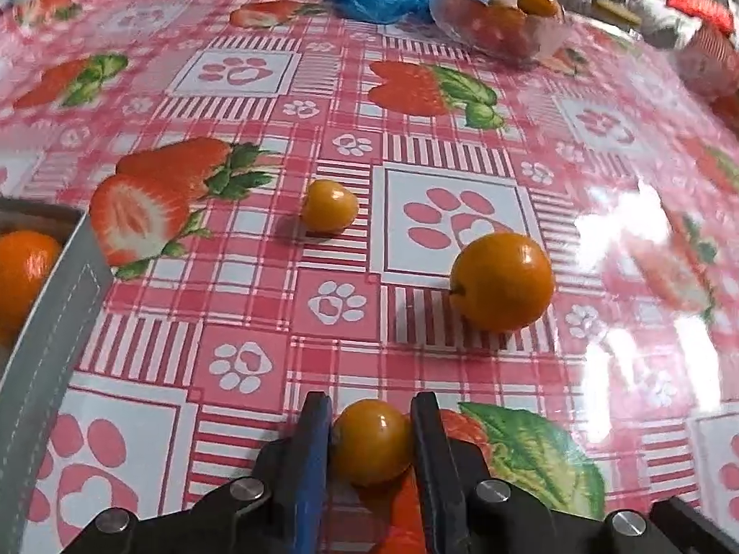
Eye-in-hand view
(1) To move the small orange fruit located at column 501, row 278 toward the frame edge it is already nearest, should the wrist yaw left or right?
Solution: left
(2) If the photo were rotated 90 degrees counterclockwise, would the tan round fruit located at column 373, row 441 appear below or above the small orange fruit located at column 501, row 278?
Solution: below
